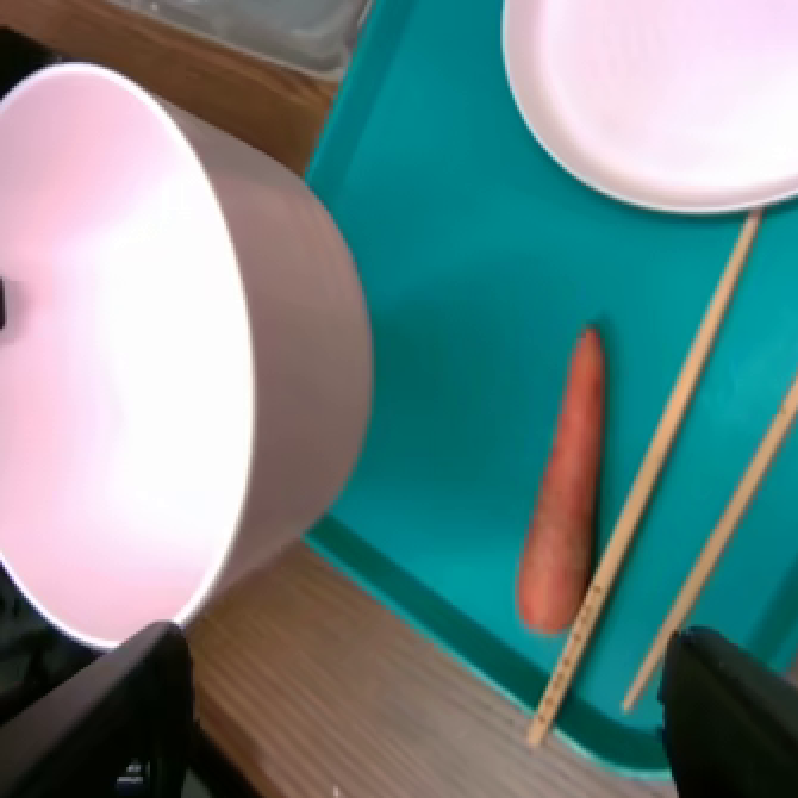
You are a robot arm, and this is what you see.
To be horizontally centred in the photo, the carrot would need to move left.
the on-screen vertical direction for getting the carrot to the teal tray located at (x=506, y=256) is up
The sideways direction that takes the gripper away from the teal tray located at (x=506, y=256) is left.
